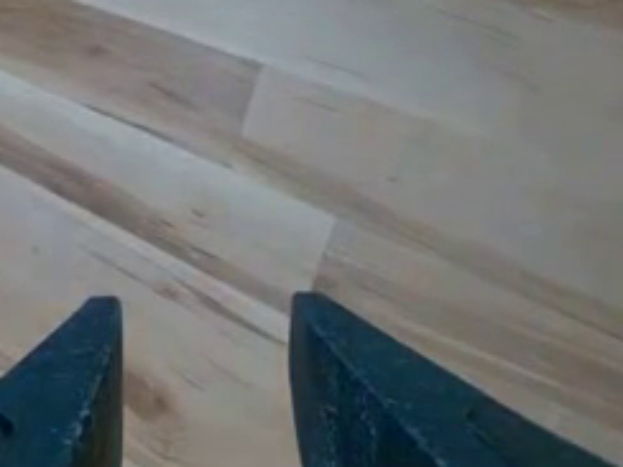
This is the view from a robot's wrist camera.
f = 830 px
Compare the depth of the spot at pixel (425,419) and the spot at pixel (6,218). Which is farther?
The spot at pixel (6,218).

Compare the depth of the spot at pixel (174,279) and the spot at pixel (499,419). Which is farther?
The spot at pixel (174,279).

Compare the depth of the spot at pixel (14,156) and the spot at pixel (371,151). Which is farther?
The spot at pixel (14,156).

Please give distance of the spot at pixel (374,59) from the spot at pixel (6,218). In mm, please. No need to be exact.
199mm.

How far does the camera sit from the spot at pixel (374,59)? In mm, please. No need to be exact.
307mm.

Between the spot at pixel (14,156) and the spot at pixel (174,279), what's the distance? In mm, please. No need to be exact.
109mm.

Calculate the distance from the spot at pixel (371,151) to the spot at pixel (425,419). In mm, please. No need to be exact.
239mm.

